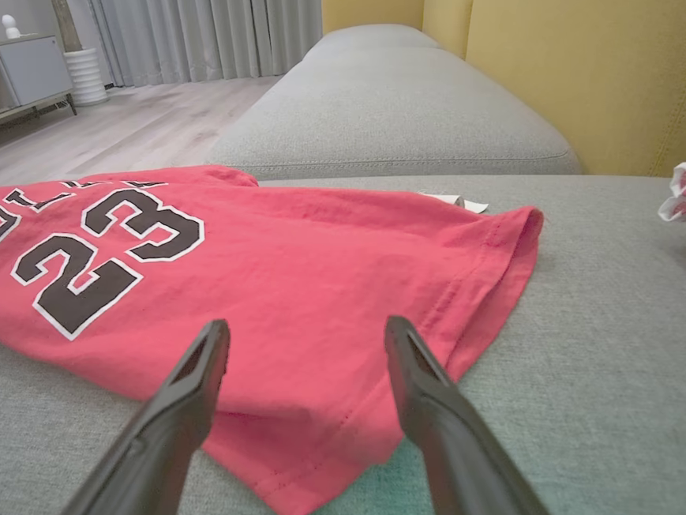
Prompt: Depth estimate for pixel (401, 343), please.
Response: It's 9.6 centimetres away.

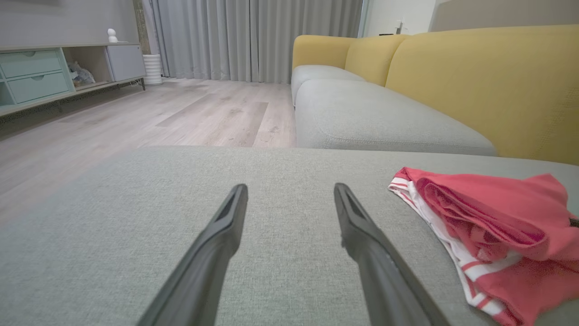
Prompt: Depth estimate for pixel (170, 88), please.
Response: It's 263.5 centimetres away.

